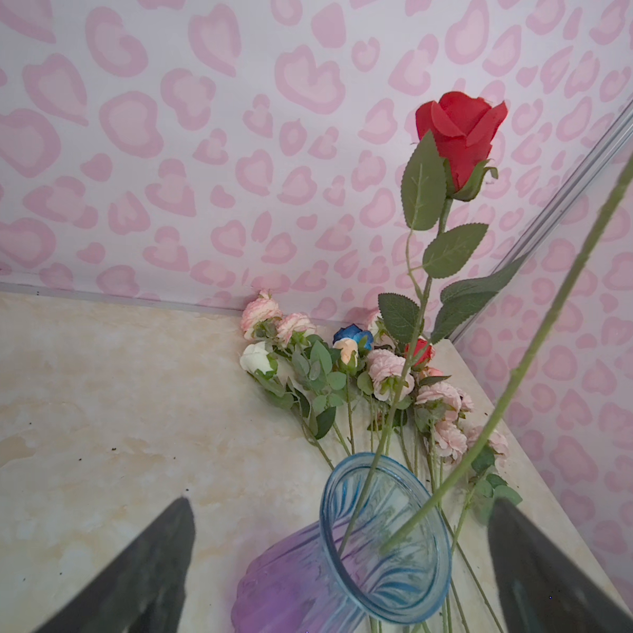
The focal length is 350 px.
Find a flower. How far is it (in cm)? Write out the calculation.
Location: (462, 120)
Opposite edges: (443, 95), (488, 155)
Apparent span = sqrt((488 - 443)^2 + (155 - 95)^2) = 75 px
Real span: about 4.6 cm
Distance = focal length * real span / apparent span = 350 * 4.6 / 75 = 21.5 cm
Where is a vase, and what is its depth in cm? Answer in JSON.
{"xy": [304, 590], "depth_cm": 27.3}
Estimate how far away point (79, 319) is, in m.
0.497
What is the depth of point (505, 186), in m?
0.712
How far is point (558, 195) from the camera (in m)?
0.769
